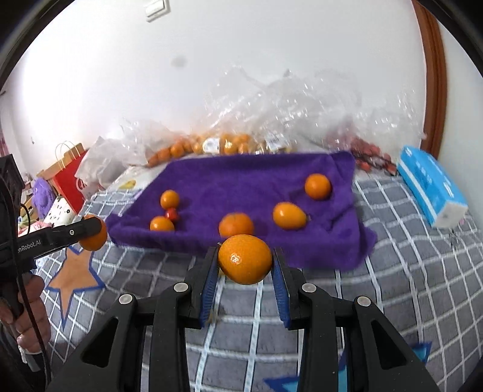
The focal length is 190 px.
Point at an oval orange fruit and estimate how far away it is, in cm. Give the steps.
Position in the image: (235, 223)
Endpoints: (219, 226), (252, 222)
Span in pixels = sqrt((252 - 219)**2 + (226 - 222)**2) = 33 px
True span ~ 4.0 cm
Depth = focal length * true span / span in pixels = 190 * 4.0 / 33 = 23.0 cm
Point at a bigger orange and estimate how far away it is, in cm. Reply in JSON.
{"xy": [244, 256], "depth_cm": 10.1}
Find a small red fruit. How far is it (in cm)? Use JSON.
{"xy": [171, 214], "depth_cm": 25.9}
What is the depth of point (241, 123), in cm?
42.0
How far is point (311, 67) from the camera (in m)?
0.350
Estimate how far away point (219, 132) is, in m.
0.440
